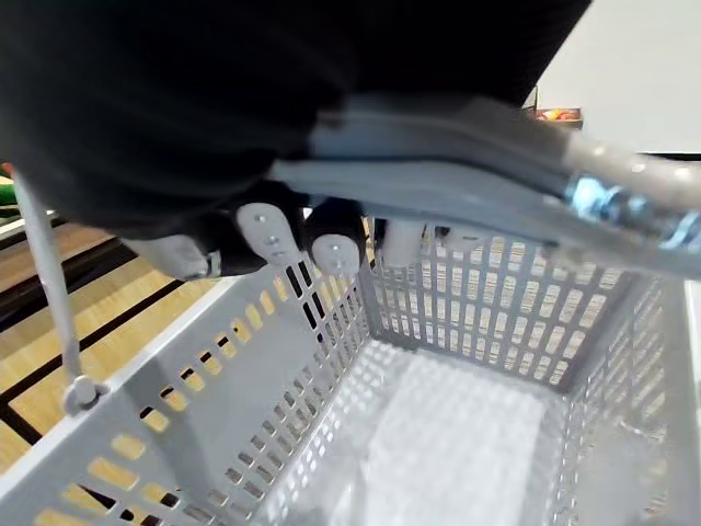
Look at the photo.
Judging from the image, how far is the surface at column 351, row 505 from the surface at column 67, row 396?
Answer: Approx. 232 millimetres
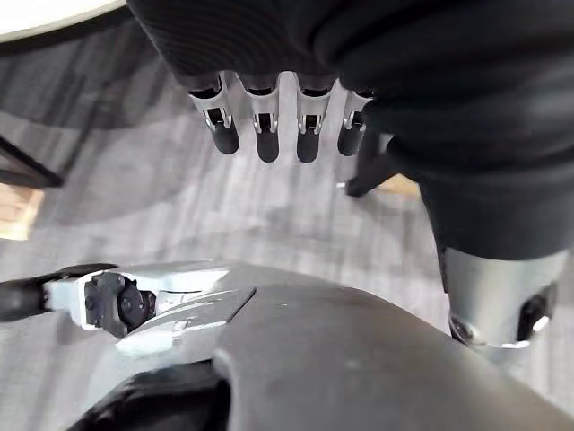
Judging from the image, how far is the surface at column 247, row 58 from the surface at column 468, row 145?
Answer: Approx. 61 millimetres
